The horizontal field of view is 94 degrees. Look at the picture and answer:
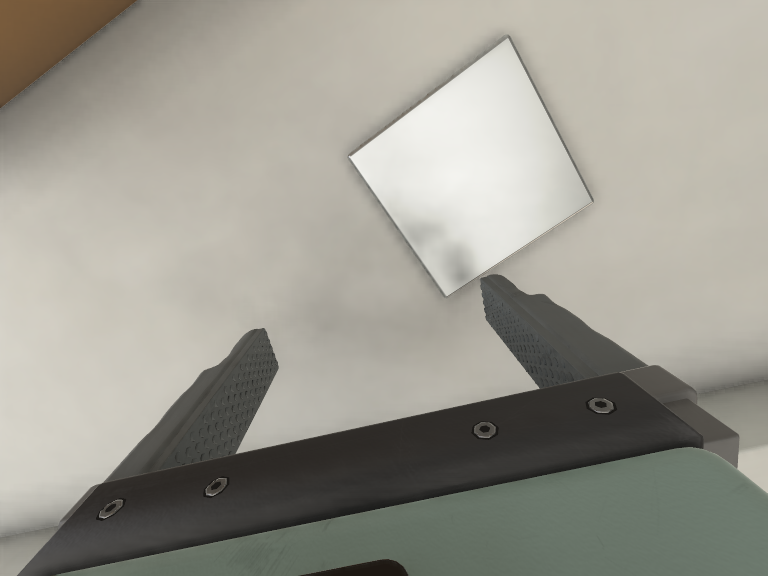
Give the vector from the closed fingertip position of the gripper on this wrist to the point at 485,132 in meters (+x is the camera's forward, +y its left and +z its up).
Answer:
(0.004, -0.057, 0.100)

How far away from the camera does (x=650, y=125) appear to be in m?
0.195

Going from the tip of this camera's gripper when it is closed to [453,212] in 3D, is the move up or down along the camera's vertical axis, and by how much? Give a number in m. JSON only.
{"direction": "up", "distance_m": 0.060}

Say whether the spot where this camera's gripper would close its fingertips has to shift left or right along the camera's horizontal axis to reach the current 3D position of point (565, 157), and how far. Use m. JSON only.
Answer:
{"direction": "right", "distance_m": 0.101}

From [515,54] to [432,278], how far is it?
0.121 m

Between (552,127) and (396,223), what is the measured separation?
95 mm

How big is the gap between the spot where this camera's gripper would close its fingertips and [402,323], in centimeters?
4.3

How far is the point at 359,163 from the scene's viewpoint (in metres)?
0.192

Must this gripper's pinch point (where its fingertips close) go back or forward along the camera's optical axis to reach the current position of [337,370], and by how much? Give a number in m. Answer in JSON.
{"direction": "forward", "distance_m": 0.049}

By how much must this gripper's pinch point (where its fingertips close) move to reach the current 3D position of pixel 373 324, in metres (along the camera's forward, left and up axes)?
(0.040, 0.003, -0.004)

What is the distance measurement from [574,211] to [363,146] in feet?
0.401

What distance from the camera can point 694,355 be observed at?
0.236 m

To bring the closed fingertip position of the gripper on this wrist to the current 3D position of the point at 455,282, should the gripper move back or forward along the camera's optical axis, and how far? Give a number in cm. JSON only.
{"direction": "forward", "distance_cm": 2.8}

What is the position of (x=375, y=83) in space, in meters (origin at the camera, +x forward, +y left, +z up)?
(0.186, 0.004, 0.105)

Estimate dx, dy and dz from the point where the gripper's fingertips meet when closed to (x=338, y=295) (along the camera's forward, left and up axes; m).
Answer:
(0.034, 0.024, 0.014)

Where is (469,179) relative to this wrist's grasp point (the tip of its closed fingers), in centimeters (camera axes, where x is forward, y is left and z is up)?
(1.1, -5.0, 7.7)

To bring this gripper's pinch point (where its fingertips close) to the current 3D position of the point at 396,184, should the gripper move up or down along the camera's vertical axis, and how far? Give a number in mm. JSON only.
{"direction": "up", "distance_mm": 75}

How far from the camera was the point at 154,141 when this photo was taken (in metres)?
0.191

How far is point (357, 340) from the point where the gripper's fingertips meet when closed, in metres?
0.047

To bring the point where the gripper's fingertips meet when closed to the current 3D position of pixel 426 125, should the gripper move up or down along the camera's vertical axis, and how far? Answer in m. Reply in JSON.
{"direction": "up", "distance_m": 0.103}
